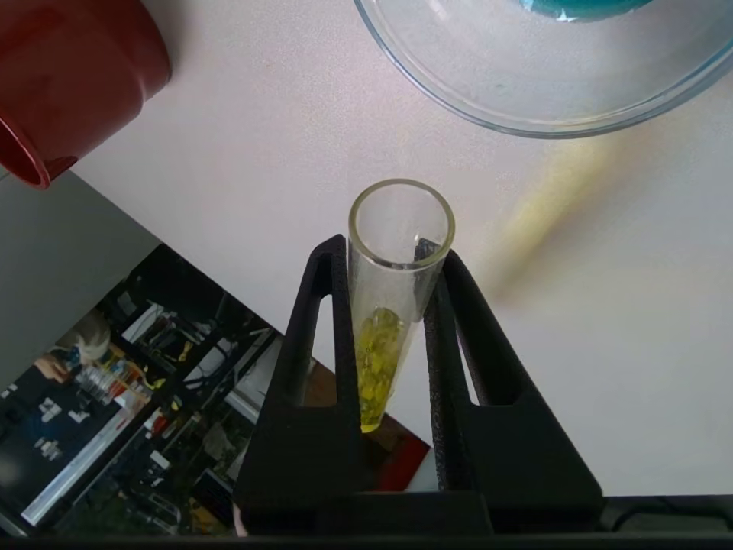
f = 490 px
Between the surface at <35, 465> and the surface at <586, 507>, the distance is 4.82 m.
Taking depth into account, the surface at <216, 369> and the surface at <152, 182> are 1.89 m apart.
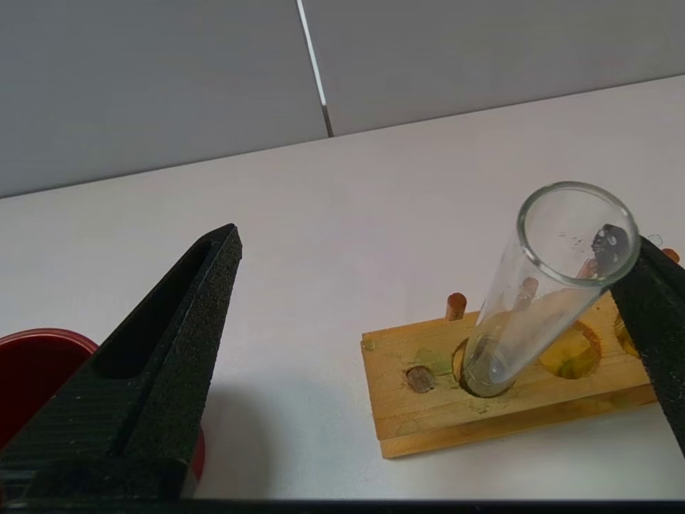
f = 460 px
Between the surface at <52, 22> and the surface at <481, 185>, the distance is 0.26 m.
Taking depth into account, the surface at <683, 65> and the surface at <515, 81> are 0.13 m apart.
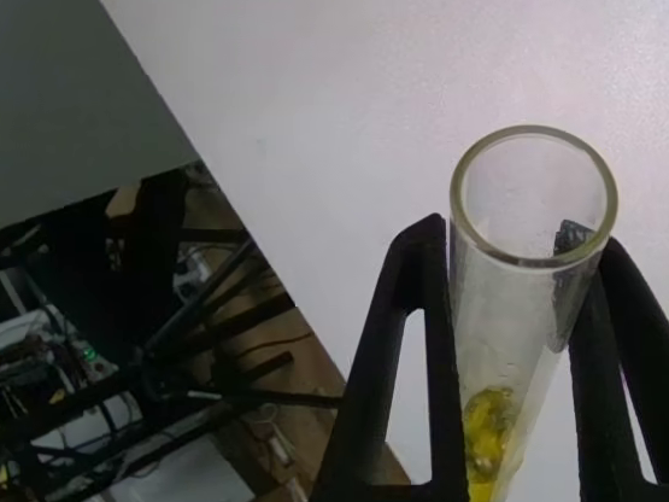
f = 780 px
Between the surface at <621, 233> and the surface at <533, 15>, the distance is 0.09 m.
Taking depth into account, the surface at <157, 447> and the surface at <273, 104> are 2.35 m apart.
